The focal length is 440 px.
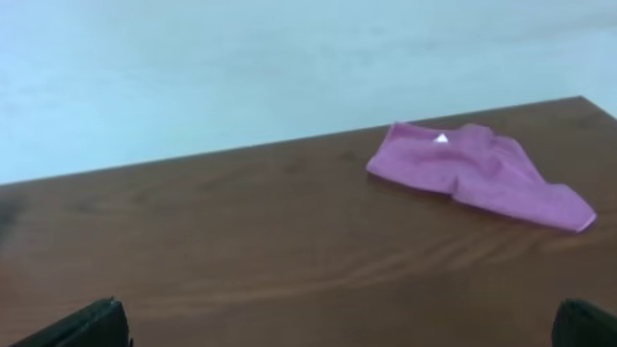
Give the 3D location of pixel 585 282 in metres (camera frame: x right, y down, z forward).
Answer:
(0.293, 0.116, 0.444)

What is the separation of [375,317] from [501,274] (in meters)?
0.149

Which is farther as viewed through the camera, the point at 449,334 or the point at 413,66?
the point at 413,66

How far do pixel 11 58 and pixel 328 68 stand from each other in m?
0.488

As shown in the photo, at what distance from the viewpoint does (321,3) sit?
0.679m

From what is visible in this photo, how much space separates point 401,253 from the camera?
0.518 meters

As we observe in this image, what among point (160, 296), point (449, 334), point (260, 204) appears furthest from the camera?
point (260, 204)

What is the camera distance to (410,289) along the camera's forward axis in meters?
0.471

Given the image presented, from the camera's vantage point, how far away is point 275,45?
70.7cm

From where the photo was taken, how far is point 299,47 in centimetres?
71.1

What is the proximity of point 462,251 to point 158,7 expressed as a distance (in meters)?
0.553

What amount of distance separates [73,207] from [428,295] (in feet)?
1.789

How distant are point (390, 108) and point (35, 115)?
23.40 inches

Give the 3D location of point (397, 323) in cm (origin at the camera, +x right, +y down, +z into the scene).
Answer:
(9.1, 15.2, 44.0)

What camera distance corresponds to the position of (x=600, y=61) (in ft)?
2.498

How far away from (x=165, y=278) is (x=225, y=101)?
327 mm

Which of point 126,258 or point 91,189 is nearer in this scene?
point 126,258

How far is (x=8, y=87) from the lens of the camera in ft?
2.354

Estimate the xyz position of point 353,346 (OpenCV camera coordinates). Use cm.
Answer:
(4.5, 16.9, 42.6)

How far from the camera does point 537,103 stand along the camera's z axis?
0.775m

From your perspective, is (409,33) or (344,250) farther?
(409,33)

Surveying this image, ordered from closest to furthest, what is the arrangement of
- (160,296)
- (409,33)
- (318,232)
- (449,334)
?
(449,334) < (160,296) < (318,232) < (409,33)

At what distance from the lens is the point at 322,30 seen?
69.9 cm
